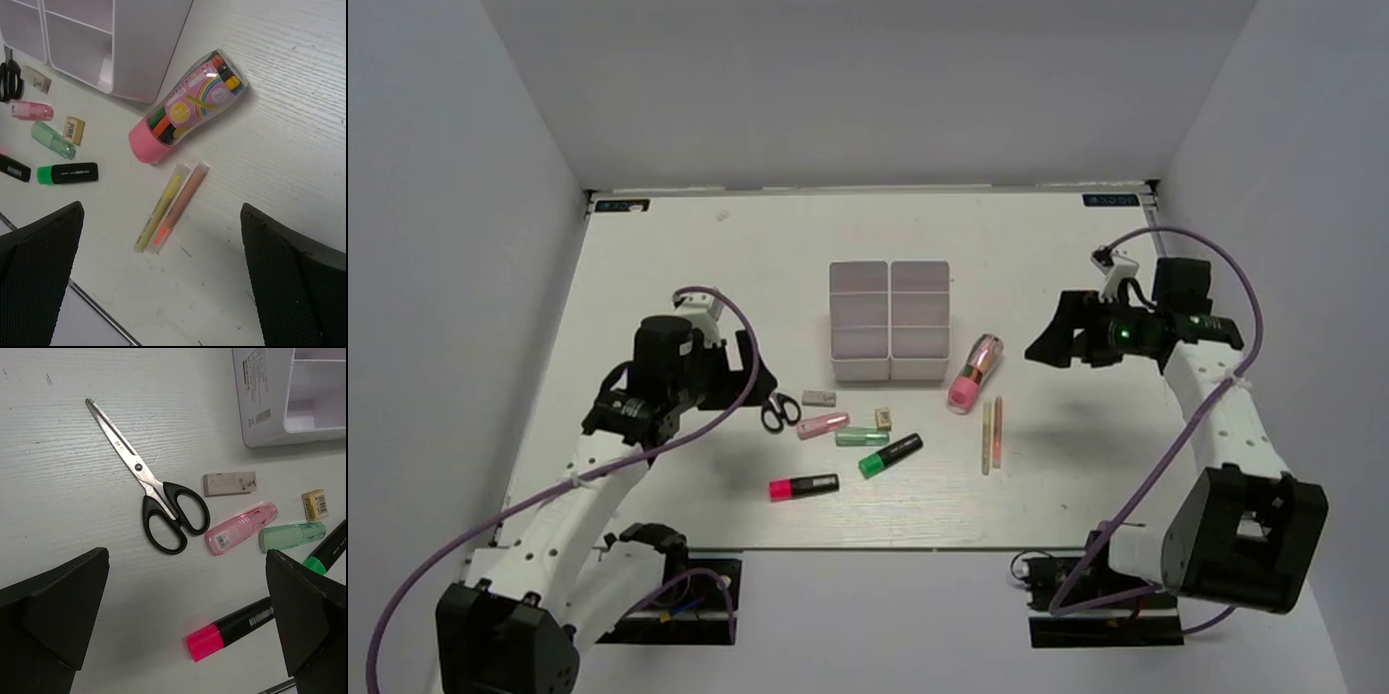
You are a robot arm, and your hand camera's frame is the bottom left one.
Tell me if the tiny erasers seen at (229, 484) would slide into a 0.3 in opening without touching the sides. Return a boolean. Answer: false
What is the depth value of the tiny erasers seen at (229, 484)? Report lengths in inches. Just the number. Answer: 11.0
